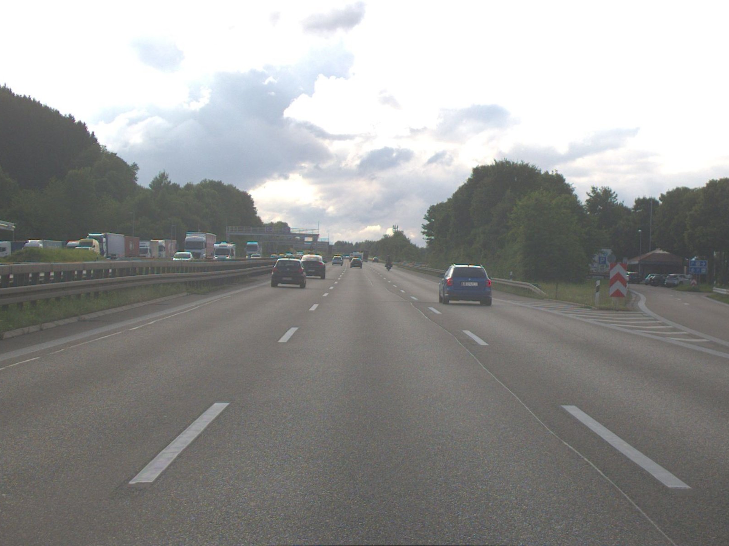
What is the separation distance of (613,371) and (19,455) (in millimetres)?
11318

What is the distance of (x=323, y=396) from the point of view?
56.5 ft

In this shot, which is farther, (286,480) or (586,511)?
(286,480)

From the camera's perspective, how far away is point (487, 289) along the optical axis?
53.4m

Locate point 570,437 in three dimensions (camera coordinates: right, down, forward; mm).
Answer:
(1777, 1408, 13432)

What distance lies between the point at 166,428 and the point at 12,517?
16.0ft

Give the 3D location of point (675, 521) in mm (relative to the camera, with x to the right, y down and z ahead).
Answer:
(1818, 1449, 9123)

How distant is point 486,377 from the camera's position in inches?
791

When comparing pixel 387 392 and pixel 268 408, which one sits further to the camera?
pixel 387 392

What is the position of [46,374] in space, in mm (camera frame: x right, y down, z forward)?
(-4015, 1274, 19768)

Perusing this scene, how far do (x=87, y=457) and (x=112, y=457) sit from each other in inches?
7.2

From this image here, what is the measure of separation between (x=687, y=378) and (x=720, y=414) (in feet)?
16.2

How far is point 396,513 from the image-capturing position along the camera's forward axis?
9342 millimetres

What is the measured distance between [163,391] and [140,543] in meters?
9.40

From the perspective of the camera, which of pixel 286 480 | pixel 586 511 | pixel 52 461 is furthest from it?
pixel 52 461

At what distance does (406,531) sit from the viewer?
8.74 m

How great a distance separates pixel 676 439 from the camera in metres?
13.4

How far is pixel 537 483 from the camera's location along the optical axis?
1064 centimetres

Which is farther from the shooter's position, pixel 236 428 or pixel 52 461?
pixel 236 428

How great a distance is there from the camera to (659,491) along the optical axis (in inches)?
408

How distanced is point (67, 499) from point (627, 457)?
15.0 feet

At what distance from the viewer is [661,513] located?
9482 millimetres

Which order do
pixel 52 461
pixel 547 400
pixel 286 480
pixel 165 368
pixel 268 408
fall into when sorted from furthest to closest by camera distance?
pixel 165 368 > pixel 547 400 > pixel 268 408 > pixel 52 461 > pixel 286 480
